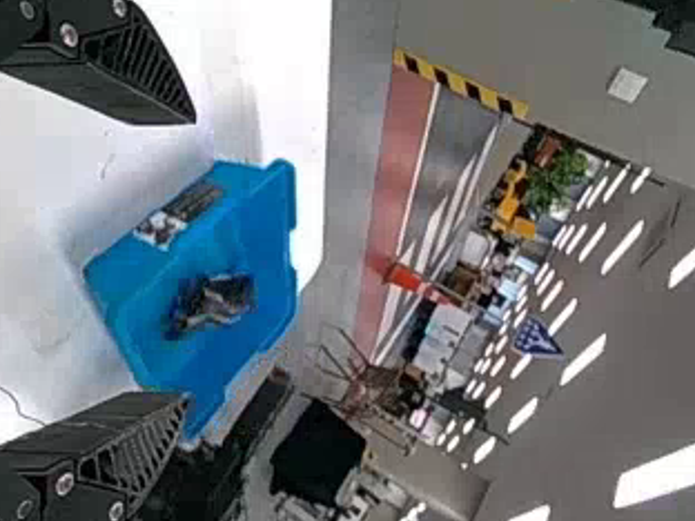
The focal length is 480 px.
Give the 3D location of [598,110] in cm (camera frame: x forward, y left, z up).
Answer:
(223.1, -119.2, 71.6)

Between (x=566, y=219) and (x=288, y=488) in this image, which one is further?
(x=566, y=219)

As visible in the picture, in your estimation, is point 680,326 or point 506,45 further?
point 680,326

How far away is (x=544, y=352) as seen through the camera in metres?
4.497

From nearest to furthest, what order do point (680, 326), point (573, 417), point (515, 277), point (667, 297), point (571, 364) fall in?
point (680, 326) → point (667, 297) → point (573, 417) → point (571, 364) → point (515, 277)

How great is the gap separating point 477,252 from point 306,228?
29.011 ft

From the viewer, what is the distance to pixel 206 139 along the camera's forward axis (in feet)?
1.574

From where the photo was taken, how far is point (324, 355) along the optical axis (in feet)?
14.740

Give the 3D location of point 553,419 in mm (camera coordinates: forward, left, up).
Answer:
(5635, -2458, -1902)

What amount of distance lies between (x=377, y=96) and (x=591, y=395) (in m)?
4.005

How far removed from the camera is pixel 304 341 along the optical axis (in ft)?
12.436

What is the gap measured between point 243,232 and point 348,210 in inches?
105.78

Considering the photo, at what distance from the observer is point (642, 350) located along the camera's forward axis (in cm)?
438.6

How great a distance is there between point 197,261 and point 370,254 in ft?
12.066

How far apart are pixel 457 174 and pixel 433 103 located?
7.430 ft

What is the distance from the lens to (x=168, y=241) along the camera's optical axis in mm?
421

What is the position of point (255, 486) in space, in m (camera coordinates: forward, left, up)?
(4.465, 0.847, -2.087)

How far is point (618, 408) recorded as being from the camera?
13.970ft

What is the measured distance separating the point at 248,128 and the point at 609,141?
7.525ft

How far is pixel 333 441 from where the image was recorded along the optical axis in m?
4.649

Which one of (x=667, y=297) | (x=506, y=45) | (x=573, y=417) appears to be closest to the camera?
(x=506, y=45)

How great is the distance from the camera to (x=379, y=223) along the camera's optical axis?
4.068m

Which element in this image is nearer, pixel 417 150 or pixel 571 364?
pixel 417 150
